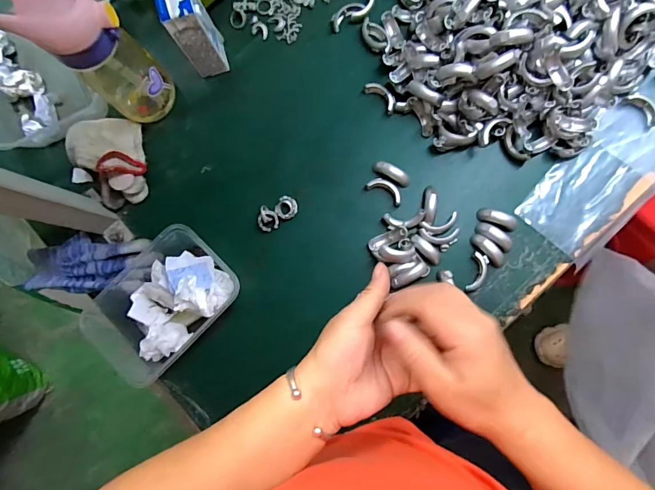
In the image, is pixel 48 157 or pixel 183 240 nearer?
pixel 183 240

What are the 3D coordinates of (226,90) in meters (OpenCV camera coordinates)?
(-0.135, -0.207, 0.562)

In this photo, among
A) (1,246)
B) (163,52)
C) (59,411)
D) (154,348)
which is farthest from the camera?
(59,411)

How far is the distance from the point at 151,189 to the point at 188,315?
172 mm

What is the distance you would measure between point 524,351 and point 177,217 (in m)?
1.013

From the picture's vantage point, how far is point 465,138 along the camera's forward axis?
496mm

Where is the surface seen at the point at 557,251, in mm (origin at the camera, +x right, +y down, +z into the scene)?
(283, 9, 480)

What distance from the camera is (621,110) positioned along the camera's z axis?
0.495 metres

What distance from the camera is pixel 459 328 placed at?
26.1 cm

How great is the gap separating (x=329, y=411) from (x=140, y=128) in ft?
1.489

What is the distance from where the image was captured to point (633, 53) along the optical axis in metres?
0.496

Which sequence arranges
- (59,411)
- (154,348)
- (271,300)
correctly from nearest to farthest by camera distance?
(154,348)
(271,300)
(59,411)

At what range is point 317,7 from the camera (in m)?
0.553

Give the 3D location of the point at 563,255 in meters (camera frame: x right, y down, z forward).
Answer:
(0.290, 0.014, 0.478)

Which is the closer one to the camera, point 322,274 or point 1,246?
point 322,274

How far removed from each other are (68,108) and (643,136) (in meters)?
0.750

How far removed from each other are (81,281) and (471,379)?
0.486 meters

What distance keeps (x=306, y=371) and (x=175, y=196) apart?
1.133 ft

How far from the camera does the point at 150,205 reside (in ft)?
1.788

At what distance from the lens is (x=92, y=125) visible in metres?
0.527

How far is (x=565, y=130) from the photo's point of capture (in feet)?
1.587

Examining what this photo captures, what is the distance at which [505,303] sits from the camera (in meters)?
0.478

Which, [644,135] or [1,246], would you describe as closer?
[644,135]
